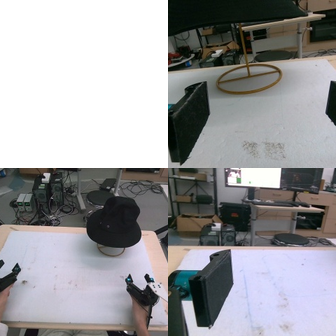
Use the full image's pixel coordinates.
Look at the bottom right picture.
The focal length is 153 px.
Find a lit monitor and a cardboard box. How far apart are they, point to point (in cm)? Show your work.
Lit monitor: pixel (253, 177), depth ≈ 159.4 cm
Cardboard box: pixel (188, 221), depth ≈ 221.0 cm
Gap in the image plane ≈ 107.7 cm
Depth gap = 221.0 - 159.4 = 61.6 cm
Straight-line distance = √(gap in the image plane² + depth gap²) = √(107.7² + 61.6²) = 124.1 cm
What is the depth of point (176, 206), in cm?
267.4
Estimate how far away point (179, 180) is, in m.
2.655
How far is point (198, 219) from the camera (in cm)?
223.9
